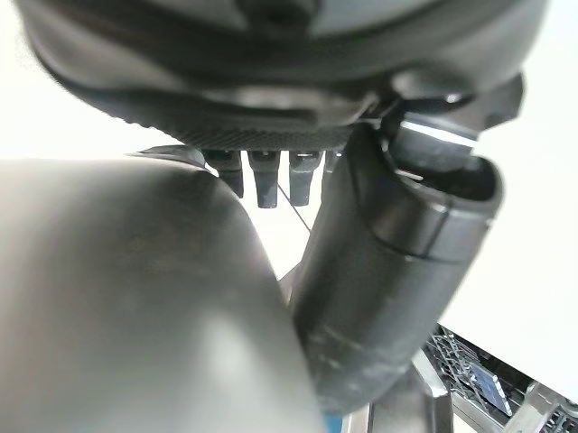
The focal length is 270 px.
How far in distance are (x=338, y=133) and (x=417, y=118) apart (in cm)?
2.0

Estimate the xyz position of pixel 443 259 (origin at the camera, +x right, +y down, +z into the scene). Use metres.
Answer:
(0.024, 0.005, 0.047)

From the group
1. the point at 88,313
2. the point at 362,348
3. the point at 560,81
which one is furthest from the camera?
the point at 560,81

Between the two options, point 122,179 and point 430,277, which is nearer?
point 430,277

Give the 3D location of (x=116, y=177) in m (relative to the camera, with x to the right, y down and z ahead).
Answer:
(-0.051, -0.014, 0.078)

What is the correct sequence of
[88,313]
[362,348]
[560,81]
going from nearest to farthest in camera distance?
[88,313] < [362,348] < [560,81]

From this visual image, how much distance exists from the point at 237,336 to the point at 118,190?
0.05 metres

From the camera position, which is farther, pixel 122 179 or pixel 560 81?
pixel 560 81

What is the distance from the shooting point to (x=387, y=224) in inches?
1.90

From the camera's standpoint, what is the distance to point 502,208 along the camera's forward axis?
182mm

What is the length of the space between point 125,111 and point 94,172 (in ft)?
0.10

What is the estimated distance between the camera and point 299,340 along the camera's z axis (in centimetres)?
6.8

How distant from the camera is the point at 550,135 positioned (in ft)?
0.45

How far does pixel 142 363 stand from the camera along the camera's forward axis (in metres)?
0.04

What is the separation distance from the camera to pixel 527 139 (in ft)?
0.47

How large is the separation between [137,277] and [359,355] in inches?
1.99

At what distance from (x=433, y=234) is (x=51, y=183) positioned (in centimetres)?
8.5

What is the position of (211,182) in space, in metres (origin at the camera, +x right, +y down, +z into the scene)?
(-0.029, -0.015, 0.091)

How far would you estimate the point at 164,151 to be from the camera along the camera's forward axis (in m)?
0.12

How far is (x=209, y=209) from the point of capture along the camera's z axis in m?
0.08

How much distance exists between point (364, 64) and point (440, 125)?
0.70 inches

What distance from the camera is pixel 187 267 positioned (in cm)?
6.2
